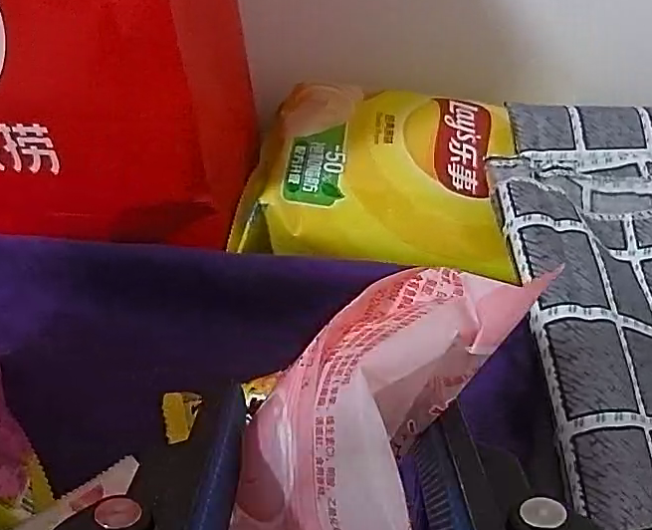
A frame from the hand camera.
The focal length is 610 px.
Q: Is the point at [621, 140] at less than 0.35 meters from the camera? Yes or no?
A: yes
Q: Is the point at [514, 479] at less than 0.04 meters from the camera? Yes or no?
A: no
Q: Is the point at [9, 403] at less than 0.6 meters from the camera? Yes or no?
A: yes
Q: Is the point at [195, 268] at less than 0.52 meters from the camera? Yes or no?
A: yes
Q: Is the point at [582, 450] at less than 0.4 meters from the camera? Yes or no?
A: yes
